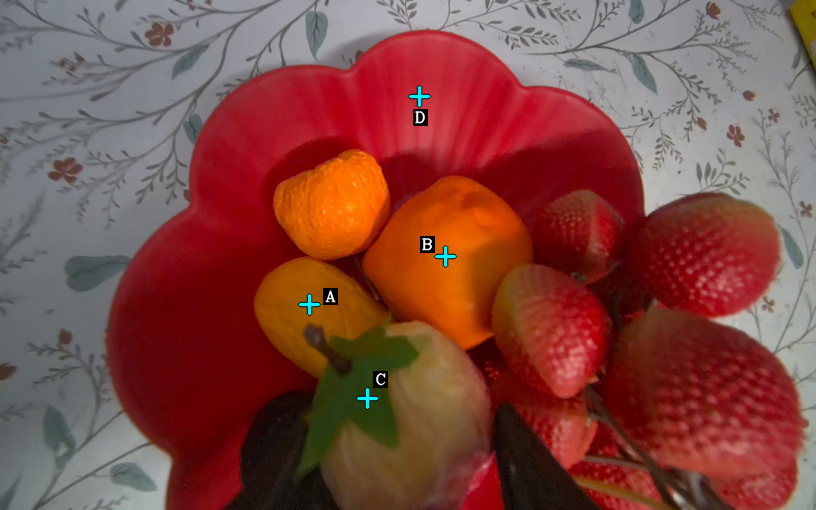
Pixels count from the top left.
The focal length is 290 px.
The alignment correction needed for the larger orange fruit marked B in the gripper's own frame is 0.6 in to the right and 1.5 in up.
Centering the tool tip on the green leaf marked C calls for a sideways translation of 0.4 in to the left.
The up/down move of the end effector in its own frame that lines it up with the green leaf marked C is 1.0 in up.
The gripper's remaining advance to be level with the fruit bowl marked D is 4.4 in.
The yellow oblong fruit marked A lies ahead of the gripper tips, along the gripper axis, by 1.5 in.
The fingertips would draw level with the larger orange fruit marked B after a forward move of 1.4 in.
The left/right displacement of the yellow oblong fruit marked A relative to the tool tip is 1.6 in to the left.
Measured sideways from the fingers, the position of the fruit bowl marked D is 0.3 in to the right.
